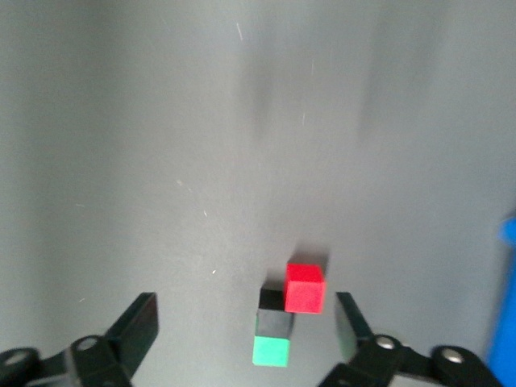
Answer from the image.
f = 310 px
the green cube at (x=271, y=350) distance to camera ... 31.8cm
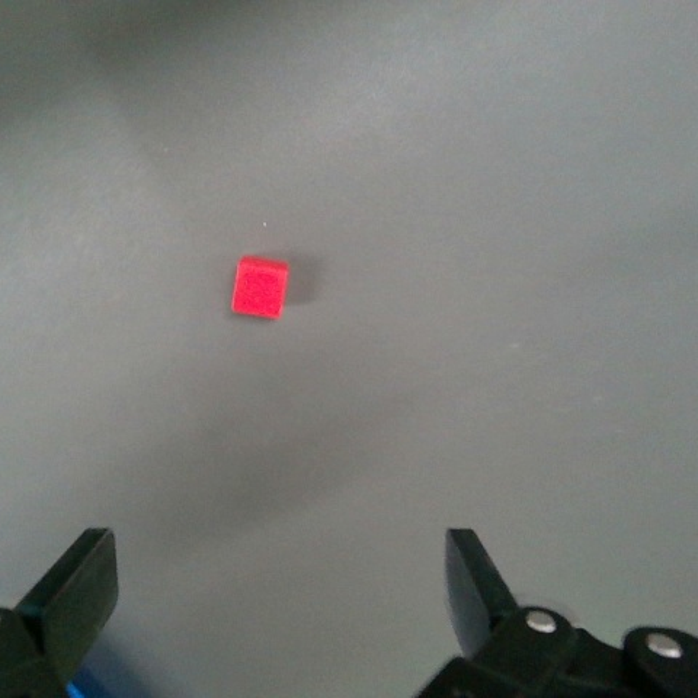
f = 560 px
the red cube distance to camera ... 40.2cm
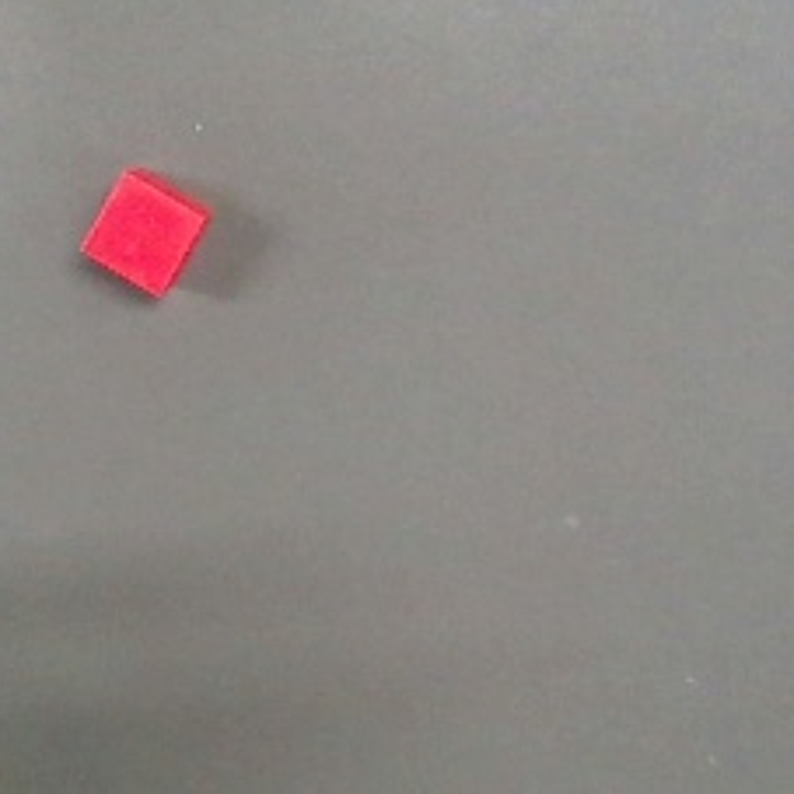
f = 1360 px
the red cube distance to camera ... 51.2cm
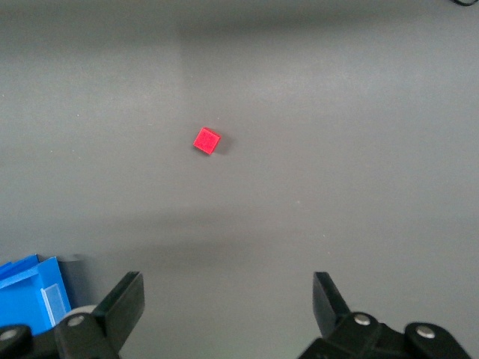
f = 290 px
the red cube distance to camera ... 51.4cm
